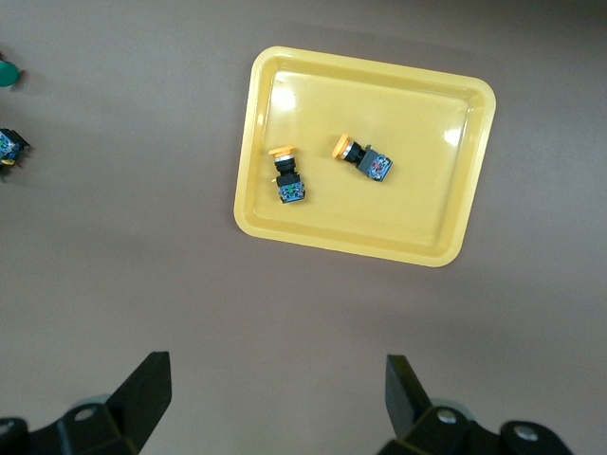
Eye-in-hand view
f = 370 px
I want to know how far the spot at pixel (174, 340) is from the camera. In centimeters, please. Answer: 60.6 centimetres.
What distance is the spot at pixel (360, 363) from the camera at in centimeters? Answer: 59.3 centimetres.
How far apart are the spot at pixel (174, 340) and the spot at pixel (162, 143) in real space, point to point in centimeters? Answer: 31.9 centimetres.
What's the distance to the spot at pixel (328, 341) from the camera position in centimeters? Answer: 59.0 centimetres.
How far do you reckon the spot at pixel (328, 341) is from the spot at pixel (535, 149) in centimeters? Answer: 42.1 centimetres.
